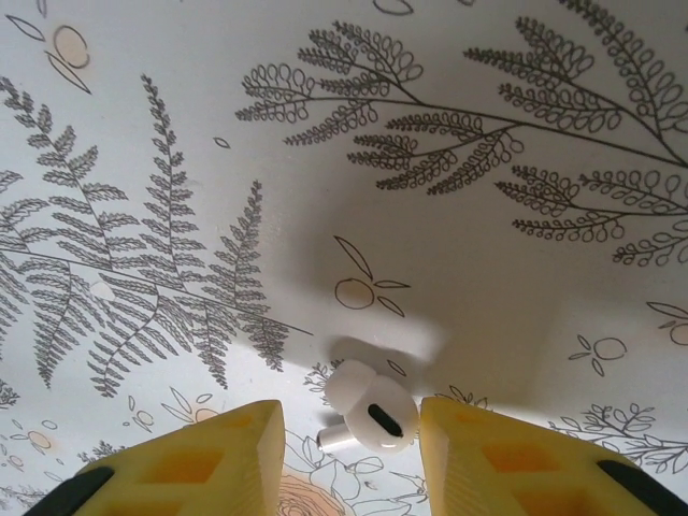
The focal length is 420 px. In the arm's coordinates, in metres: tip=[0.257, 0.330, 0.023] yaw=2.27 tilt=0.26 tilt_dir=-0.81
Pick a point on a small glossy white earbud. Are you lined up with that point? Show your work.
Small glossy white earbud: at (378, 409)
Spot straight below the gripper: (354, 411)
Offset right in the picture: about 0.005 m
Offset up in the picture: about 0.001 m
Picture right, in the arm's axes = (cos(yaw), sin(yaw)) = (cos(2.27), sin(2.27)) = (-0.644, 0.765)
Picture up, in the arm's axes = (-sin(yaw), cos(yaw)) = (-0.765, -0.644)
Move = offset right * picture right + offset up * picture up = 0.005 * (-0.644, 0.765) + 0.001 * (-0.765, -0.644) = (-0.004, 0.003) m
Goal = tip + move = (0.257, 0.330) + (-0.004, 0.003) = (0.253, 0.333) m
Distance to move = sqrt((-0.004)^2 + 0.003^2) = 0.005 m
Lined up (within 0.02 m)? 0.005 < 0.02, so yes
